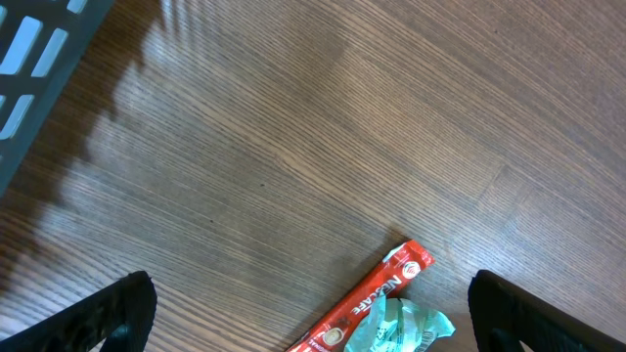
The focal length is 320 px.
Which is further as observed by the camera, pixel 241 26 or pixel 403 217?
pixel 403 217

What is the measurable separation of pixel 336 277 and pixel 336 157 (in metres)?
0.097

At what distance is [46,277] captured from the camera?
22.4 centimetres

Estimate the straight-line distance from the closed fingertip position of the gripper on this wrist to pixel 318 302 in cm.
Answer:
17.8

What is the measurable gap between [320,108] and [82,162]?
0.168 m

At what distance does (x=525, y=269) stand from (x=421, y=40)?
0.223 metres

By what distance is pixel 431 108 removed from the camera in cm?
24.4

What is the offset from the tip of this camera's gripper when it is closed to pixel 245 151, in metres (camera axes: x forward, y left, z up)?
(0.133, 0.048, 0.052)

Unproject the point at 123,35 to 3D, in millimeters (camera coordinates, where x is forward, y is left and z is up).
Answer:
(203, 123, 91)

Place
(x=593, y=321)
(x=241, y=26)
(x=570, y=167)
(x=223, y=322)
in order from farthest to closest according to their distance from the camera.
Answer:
(x=593, y=321) > (x=570, y=167) > (x=223, y=322) > (x=241, y=26)

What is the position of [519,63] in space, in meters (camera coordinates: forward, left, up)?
(0.248, -0.162, 0.090)

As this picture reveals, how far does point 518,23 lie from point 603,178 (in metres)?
0.160

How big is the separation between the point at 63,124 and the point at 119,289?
0.184m

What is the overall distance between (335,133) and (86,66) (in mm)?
170

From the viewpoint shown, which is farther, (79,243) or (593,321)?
(593,321)

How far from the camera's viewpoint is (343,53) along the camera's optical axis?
0.742 ft

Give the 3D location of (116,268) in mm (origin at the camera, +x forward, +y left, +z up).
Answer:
(230, 144, -67)

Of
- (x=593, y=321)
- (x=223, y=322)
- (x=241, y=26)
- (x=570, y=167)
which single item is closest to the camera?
(x=241, y=26)

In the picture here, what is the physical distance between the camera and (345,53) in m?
0.226

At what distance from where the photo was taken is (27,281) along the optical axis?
223 mm

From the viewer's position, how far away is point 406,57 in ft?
0.766

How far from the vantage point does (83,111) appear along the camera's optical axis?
0.682ft

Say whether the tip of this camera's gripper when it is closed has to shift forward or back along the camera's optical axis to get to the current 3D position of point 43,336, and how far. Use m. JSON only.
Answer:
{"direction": "back", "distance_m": 0.036}

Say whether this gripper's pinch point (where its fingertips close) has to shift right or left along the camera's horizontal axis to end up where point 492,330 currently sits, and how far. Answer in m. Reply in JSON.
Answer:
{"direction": "right", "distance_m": 0.049}

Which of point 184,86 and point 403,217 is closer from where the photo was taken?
point 184,86

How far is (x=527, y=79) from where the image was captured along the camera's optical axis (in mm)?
251

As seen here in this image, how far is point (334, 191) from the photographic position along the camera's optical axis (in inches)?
9.60
